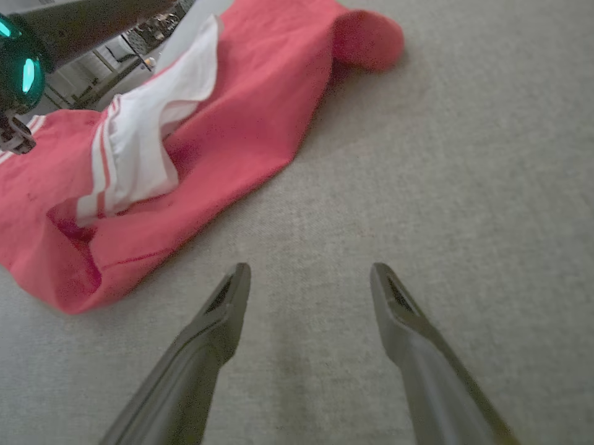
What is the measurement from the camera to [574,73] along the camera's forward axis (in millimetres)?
117

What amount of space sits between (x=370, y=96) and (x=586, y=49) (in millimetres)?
89

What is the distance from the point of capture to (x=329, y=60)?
15.5 centimetres

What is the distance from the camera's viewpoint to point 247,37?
0.20 m

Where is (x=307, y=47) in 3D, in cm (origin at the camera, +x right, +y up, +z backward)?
(0.5, 8.2, -15.0)

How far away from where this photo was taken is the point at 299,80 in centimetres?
15.2

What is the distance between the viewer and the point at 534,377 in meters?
0.08

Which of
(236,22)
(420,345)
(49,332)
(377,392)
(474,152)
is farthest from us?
(236,22)

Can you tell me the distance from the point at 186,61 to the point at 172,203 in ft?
0.28

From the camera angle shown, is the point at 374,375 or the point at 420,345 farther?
the point at 374,375

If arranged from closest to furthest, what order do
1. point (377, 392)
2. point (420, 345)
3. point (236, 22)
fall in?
point (420, 345) < point (377, 392) < point (236, 22)

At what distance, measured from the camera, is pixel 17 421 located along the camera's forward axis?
166 mm

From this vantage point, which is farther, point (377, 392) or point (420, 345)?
point (377, 392)

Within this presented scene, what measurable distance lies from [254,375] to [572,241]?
0.386 ft

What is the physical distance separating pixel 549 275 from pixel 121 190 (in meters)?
0.20

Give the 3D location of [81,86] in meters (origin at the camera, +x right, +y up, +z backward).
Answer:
(-1.903, 1.201, -2.803)

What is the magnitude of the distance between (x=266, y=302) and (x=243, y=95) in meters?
0.10

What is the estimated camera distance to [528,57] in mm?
130

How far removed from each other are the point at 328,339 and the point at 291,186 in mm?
74

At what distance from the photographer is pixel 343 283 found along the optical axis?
11.5cm

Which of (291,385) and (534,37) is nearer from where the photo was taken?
(291,385)

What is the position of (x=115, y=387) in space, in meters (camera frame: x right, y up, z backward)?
(-0.088, -0.080, -0.143)

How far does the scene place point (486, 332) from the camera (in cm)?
8.9
